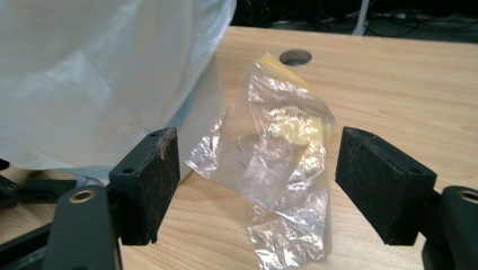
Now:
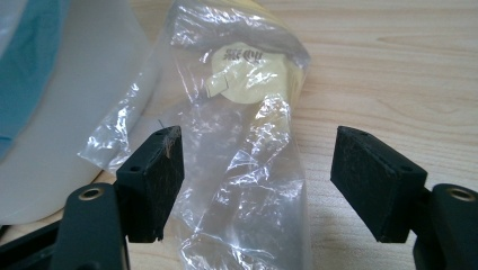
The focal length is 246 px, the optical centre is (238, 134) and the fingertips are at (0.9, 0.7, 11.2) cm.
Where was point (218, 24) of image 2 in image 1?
[278, 91]
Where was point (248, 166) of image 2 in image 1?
[300, 179]
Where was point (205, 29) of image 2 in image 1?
[270, 93]
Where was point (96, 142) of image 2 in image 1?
[196, 154]
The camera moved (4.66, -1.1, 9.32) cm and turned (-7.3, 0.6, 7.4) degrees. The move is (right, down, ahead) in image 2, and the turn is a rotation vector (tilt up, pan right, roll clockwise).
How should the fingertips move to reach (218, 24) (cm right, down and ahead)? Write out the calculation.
In image 1: (278, 91)
Lens distortion: small
Without the rotation = (278, 91) rotated by (7.3, -0.6, -7.4) degrees = (269, 53)
Shift in x = 269 - 218 = 51 px
Pixels from centre = 269 - 238 = 31 px
Depth = (focal length * move right - pixels from centre * move ahead) / shift = (246 * 4.66 - 31 * 9.32) / 51 = (1146.36 - 288.92) / 51 = 857.44 / 51 = 16.8 cm
Right of the camera = (x - centre x) * depth / focal length = (218 - 238) * 16.8 / 246 = -1.4 cm
Down from the camera = (y - centre y) * depth / focal length = (24 - 134) * 16.8 / 246 = -7.5 cm
From the fingertips = (right, down, depth) - fingertips = (-1.4, -7.5, 16.8) - (0.9, 0.7, 11.2) = (-2.3, -8.2, 5.6) cm
If I closed now, would that point be between the fingertips? no
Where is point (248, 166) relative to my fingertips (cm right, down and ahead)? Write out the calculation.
In image 1: (300, 179)
Lens distortion: small
Without the rotation = (300, 179) rotated by (7.3, -0.6, -7.4) degrees = (300, 139)
Shift in x = 300 - 248 = 52 px
Pixels from centre = 300 - 238 = 62 px
Depth = (focal length * move right - pixels from centre * move ahead) / shift = (246 * 4.66 - 62 * 9.32) / 52 = (1146.36 - 577.84) / 52 = 568.52 / 52 = 10.9 cm
Right of the camera = (x - centre x) * depth / focal length = (248 - 238) * 10.9 / 246 = 0.4 cm
Down from the camera = (y - centre y) * depth / focal length = (166 - 134) * 10.9 / 246 = 1.4 cm
From the fingertips = (right, down, depth) - fingertips = (0.4, 1.4, 10.9) - (0.9, 0.7, 11.2) = (-0.5, 0.7, -0.3) cm
If I closed now, would that point be between the fingertips? yes
